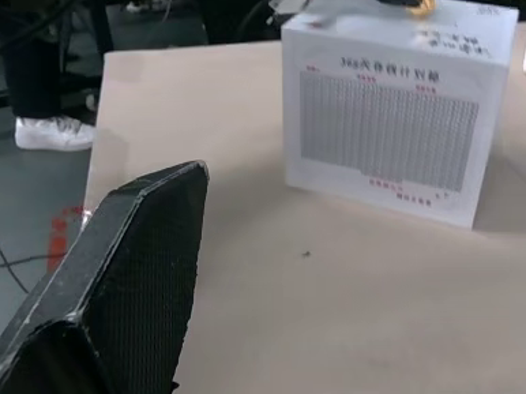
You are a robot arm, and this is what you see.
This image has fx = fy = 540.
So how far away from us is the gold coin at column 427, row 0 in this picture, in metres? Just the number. 0.430
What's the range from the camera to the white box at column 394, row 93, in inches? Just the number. 15.3
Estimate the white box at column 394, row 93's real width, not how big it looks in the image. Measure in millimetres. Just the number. 162
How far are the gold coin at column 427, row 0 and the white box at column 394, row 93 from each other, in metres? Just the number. 0.093
